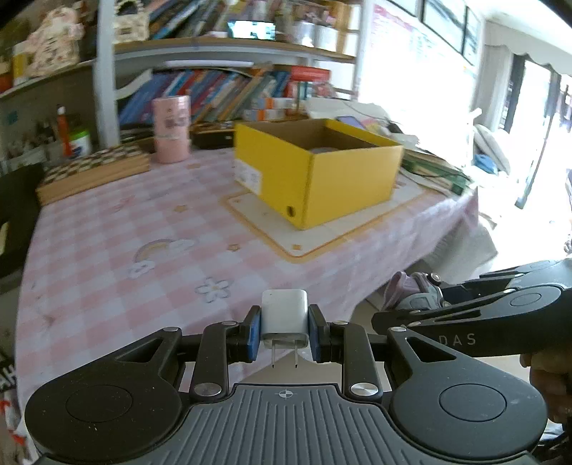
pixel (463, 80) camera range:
211.9 centimeters.
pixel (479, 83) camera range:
241.3 centimeters.
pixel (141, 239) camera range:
34.5 centimeters.
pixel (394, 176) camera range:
47.5 centimeters.
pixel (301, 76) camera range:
90.7 centimeters.
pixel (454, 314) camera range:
11.5 centimeters.
